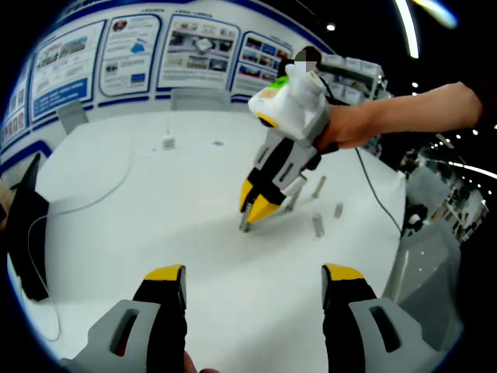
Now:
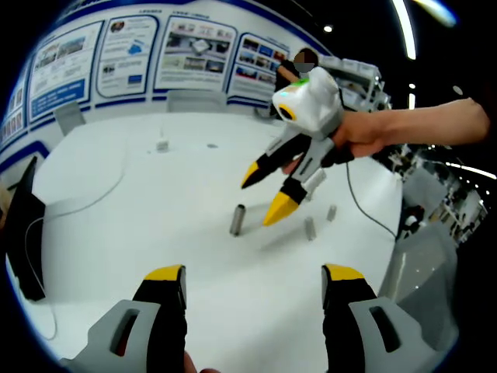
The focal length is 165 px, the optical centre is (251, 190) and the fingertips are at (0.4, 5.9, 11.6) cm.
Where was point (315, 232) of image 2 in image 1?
[323, 229]
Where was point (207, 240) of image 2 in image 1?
[210, 239]
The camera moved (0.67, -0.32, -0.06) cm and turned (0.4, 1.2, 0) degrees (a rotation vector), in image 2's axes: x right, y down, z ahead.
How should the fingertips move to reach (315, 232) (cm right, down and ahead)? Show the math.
Same point in image 1: (323, 229)
Lens distortion: small
With the camera's turn undone = (323, 229) rotated by (-0.4, -1.2, 0) degrees = (319, 230)
Shift in x = 319 − 315 = 4 px, too small to triangulate
Depth by eye ≈ 29.3 cm
Right of the camera ≈ 12.3 cm
Down from the camera ≈ 8.2 cm
From the fingertips = (right, down, depth) − fingertips = (12.3, 8.2, 29.3) − (0.4, 5.9, 11.6) = (11.9, 2.3, 17.7) cm
Between the fingers? no
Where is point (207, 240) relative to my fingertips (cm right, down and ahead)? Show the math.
Same point in image 1: (210, 239)
Lens distortion: small
With the camera's turn undone = (210, 239) rotated by (-0.4, -1.2, 0) degrees = (206, 241)
Shift in x = 206 − 207 = -1 px, too small to triangulate
Depth by eye ≈ 23.5 cm
Right of the camera ≈ -6.5 cm
Down from the camera ≈ 7.6 cm
From the fingertips = (right, down, depth) − fingertips = (-6.5, 7.6, 23.5) − (0.4, 5.9, 11.6) = (-6.9, 1.7, 11.9) cm
Between the fingers? no
